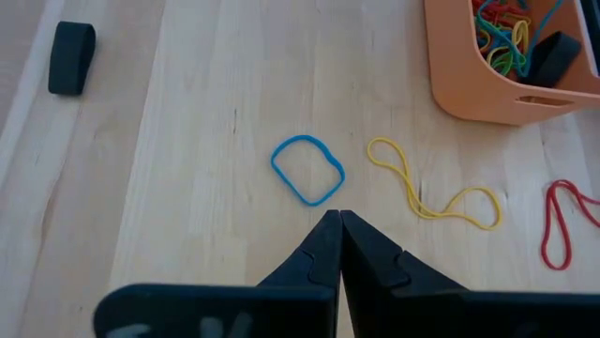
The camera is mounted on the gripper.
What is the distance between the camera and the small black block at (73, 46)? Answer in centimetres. Close to 22.9 centimetres.
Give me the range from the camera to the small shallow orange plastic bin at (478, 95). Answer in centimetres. I'd estimate 24.1 centimetres.
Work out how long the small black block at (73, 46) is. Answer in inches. About 2.3 inches.
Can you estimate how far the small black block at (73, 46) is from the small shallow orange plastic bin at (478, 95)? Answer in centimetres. About 31.8 centimetres.
